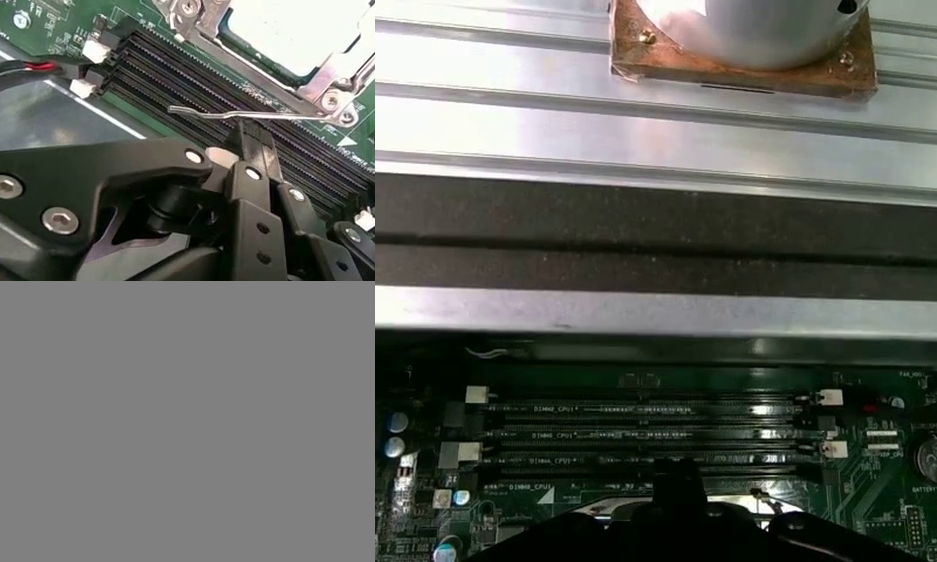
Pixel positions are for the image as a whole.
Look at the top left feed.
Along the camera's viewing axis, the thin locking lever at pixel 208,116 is 19.1cm out.
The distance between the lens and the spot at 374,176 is 18.4cm.
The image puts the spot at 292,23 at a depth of 15.0cm.
